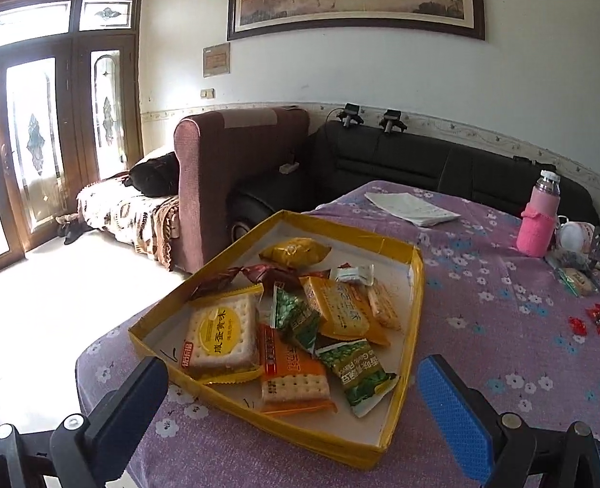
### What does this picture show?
A shallow box of wrapped snacks sits on a table with a purple floral cloth in a living room, with dark gripper fingers at the bottom edge.

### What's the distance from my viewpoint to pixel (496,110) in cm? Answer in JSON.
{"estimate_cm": 138.2}

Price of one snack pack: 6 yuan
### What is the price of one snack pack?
One snack pack costs 6 yuan.

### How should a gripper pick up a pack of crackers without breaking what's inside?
Grip it gently by the edges or the sealed end of the wrapper, so the crackers aren't crushed.

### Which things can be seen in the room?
There are wrapped snacks in a box, a floral tablecloth, a pink bottle, a folded white sheet, a black sofa, a framed picture and glass-paned doors.

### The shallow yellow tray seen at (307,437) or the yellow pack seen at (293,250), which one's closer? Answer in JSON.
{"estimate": "shallow yellow tray"}

